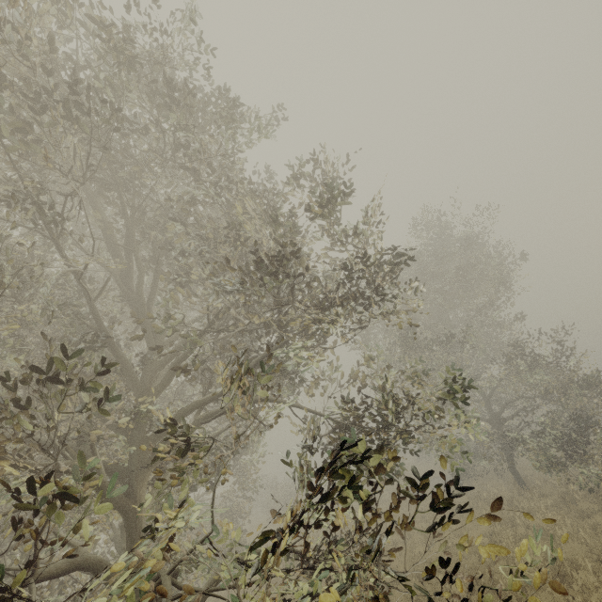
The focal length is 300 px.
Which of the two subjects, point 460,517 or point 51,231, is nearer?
point 51,231

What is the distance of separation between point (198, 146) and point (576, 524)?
1675 centimetres

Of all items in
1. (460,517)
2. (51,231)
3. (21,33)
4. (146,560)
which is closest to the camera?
(146,560)

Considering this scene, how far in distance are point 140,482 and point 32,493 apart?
148 inches

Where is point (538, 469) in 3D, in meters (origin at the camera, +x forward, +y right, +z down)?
(12.09, 9.54, 6.78)

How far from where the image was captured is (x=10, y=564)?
20.6 feet

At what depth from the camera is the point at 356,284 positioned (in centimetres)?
713

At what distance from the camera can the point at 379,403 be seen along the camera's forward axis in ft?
25.3

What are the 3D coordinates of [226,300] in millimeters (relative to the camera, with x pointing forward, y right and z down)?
(6805, -1691, -11)

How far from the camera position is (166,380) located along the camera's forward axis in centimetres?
675

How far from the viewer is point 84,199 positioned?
25.9 ft

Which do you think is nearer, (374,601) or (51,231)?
(374,601)

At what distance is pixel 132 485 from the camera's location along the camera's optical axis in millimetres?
5688

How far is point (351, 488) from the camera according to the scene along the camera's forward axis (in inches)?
114

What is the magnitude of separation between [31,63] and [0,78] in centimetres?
49

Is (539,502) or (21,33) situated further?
(539,502)

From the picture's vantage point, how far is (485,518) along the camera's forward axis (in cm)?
285

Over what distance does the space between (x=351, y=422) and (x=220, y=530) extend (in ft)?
43.4

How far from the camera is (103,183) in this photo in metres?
7.04

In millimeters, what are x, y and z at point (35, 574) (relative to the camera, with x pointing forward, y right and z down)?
(3756, -3316, 3410)

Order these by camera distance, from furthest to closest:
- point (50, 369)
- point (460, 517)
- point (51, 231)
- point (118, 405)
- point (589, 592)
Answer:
point (460, 517) → point (589, 592) → point (118, 405) → point (51, 231) → point (50, 369)

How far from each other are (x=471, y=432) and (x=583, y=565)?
249 inches

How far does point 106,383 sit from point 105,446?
133 cm
